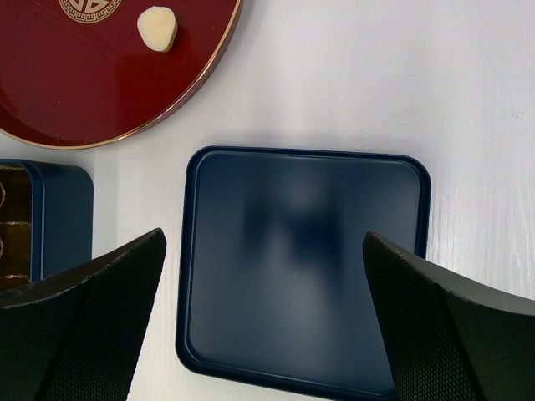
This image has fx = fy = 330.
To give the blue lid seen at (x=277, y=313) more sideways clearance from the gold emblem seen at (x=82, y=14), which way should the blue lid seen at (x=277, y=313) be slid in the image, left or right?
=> Right
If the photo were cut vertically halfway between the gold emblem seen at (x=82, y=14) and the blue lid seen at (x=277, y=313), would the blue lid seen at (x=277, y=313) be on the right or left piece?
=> Right
